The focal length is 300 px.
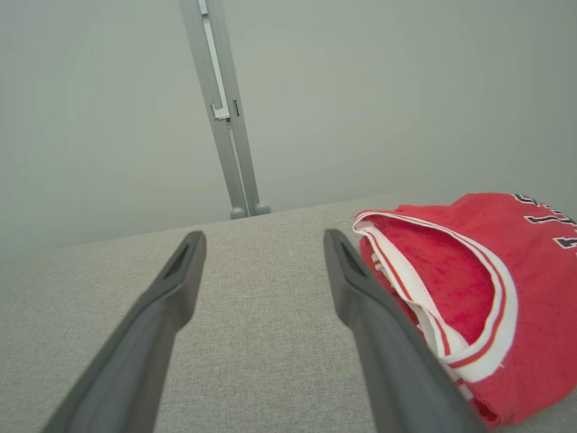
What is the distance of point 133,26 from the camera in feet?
1.804

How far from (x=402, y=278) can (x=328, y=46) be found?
0.532 m

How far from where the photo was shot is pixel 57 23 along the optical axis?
0.526 metres

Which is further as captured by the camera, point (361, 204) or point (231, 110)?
point (231, 110)

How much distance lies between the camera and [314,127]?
2.271 ft

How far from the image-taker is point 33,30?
0.525 metres

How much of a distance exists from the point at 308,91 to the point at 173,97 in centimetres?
29.6

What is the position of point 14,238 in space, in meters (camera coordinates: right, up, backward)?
(-0.769, -0.062, -0.739)

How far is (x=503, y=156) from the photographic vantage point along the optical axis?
0.773 m

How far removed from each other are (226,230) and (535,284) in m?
0.351

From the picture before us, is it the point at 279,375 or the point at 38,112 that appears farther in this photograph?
the point at 38,112

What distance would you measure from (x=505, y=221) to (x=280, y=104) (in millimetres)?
502

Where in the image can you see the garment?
(531,289)

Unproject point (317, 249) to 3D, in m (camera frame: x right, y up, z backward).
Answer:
(0.034, -0.040, -0.370)

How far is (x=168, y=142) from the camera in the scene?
0.670 metres

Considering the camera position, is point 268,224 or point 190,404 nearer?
point 190,404

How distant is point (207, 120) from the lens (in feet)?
2.161

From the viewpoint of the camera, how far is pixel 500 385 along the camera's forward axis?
0.178 meters
